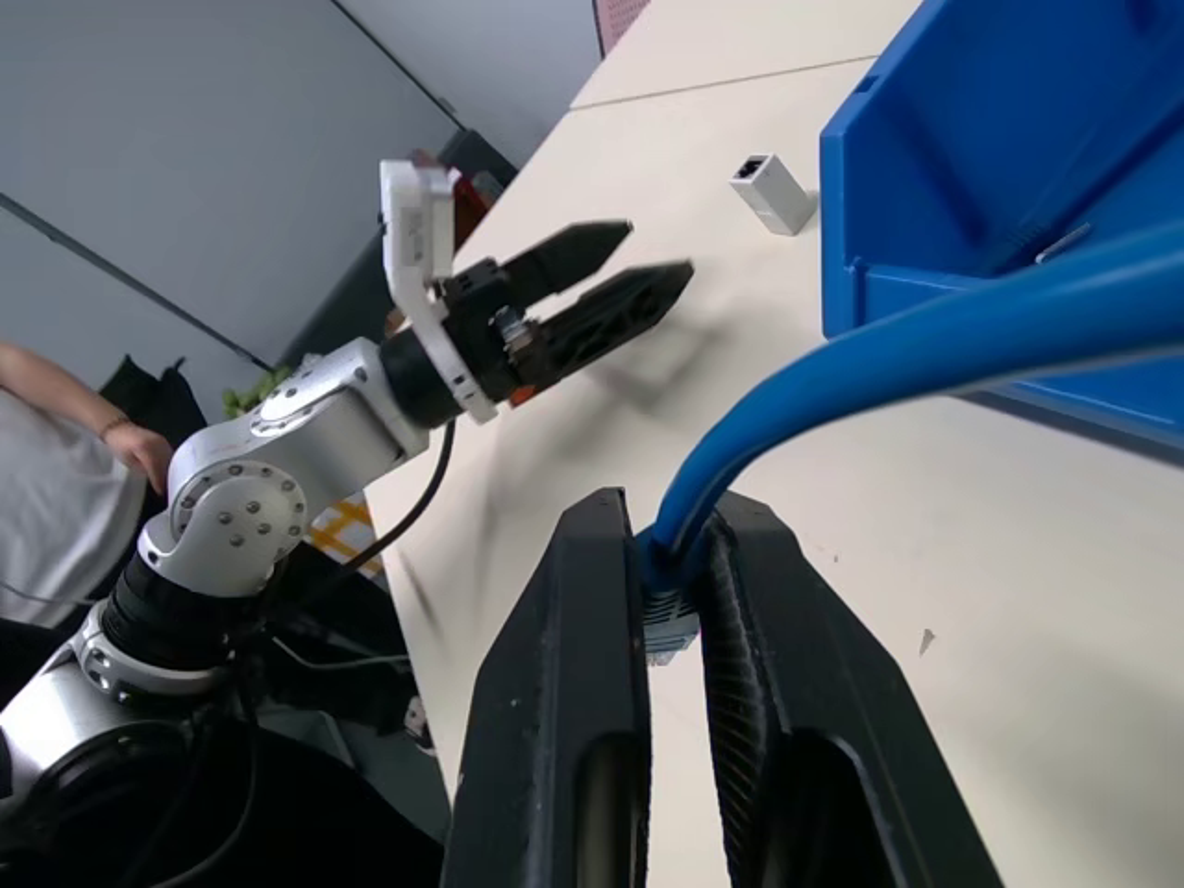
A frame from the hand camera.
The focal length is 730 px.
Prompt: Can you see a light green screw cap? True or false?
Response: false

Prompt: Give me the depth of the coupler. [m]
Response: 0.322 metres

